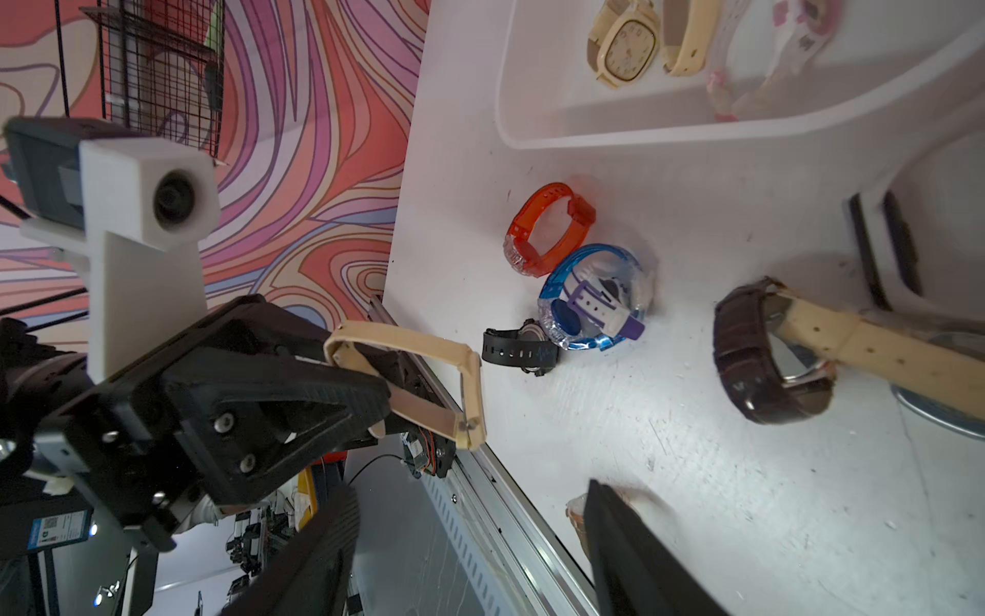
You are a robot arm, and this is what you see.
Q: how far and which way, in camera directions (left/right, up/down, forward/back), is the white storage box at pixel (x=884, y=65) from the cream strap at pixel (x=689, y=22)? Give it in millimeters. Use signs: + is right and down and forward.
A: 52, 56, -50
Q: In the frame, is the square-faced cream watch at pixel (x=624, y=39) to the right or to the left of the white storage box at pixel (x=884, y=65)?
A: left
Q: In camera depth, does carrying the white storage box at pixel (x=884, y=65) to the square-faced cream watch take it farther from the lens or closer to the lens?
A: farther
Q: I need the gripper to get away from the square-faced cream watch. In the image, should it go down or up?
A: down
